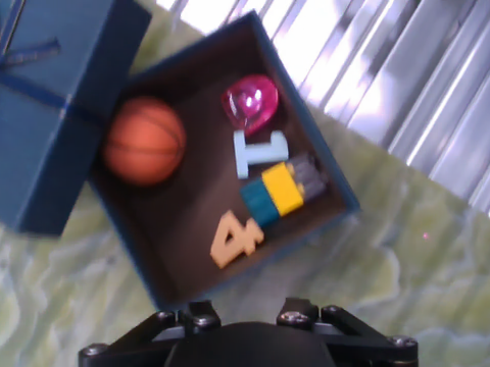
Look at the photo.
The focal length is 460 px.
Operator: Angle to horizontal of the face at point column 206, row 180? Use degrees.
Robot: 1
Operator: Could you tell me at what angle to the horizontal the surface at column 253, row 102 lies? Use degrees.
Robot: 13
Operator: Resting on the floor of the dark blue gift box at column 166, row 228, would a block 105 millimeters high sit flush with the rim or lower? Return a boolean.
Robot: False
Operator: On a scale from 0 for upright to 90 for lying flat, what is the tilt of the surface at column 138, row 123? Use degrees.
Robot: 74
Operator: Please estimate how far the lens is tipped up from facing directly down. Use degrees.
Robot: 2
